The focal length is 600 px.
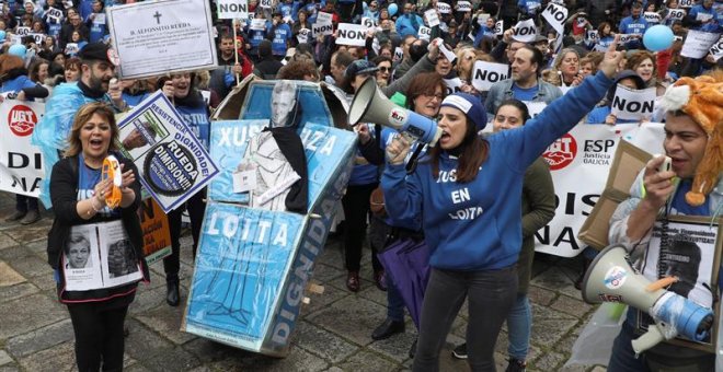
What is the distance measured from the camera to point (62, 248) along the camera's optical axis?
3.22m

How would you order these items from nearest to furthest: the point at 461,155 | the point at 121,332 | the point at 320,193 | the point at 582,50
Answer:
the point at 461,155
the point at 121,332
the point at 320,193
the point at 582,50

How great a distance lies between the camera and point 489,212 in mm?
2893

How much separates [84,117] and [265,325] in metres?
1.63

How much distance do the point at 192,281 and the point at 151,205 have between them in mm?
893

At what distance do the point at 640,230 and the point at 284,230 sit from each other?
2.36 meters

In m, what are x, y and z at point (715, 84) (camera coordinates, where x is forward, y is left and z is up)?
(2.14, -1.26, 0.36)

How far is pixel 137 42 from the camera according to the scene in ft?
15.2

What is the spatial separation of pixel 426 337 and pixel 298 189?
1.51 m

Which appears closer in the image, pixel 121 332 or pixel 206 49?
pixel 121 332

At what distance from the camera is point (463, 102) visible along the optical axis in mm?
2877

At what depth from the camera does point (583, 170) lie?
218 inches

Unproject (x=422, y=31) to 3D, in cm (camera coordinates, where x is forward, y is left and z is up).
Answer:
(1013, -103, 261)

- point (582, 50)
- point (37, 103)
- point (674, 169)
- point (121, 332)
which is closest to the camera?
point (674, 169)

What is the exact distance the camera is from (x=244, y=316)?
3875 millimetres

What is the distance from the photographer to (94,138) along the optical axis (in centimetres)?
327

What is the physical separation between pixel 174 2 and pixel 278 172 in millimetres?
1647

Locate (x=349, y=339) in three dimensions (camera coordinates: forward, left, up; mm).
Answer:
(4434, 85, -1136)

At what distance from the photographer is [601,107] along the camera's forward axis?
18.6 ft

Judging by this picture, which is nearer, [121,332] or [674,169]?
[674,169]

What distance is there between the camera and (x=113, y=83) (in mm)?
4465

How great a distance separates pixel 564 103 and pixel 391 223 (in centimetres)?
172

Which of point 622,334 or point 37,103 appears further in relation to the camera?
point 37,103
